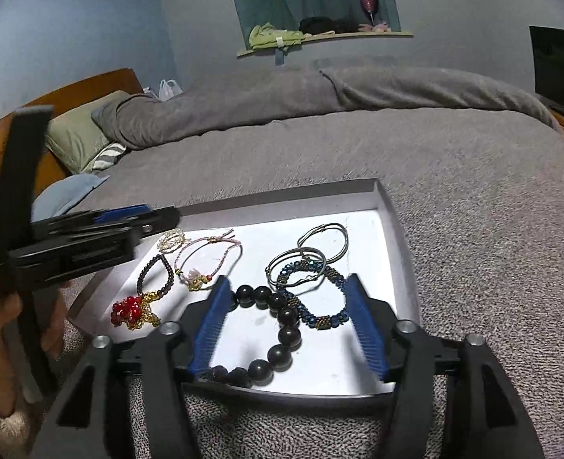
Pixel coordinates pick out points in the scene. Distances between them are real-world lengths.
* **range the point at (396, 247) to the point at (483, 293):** 0.079 meters
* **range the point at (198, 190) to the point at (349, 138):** 0.297 meters
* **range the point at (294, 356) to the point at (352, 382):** 0.041 meters
